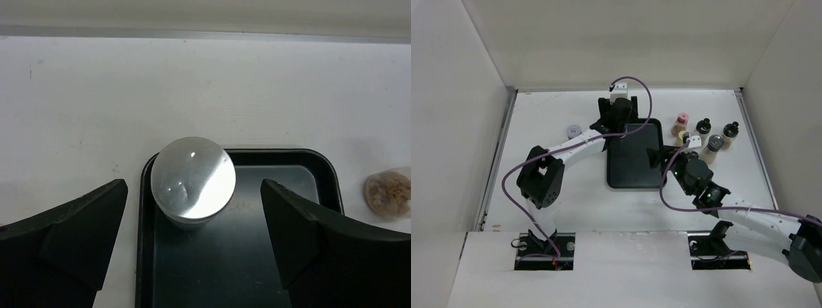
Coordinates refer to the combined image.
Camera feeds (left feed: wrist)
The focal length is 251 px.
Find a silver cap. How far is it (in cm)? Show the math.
Location: (192, 181)
Edge pixels: (159, 207), (225, 151)
Apparent size = √((225 − 159)² + (207 − 151)²) = 87 px
Actual size ≈ 5.9 cm
Depth = focal length × actual size / apparent size = 251 × 5.9 / 87 = 17.0 cm
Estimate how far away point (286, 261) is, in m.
0.107
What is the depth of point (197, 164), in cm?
17.0
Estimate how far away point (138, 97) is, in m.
0.351
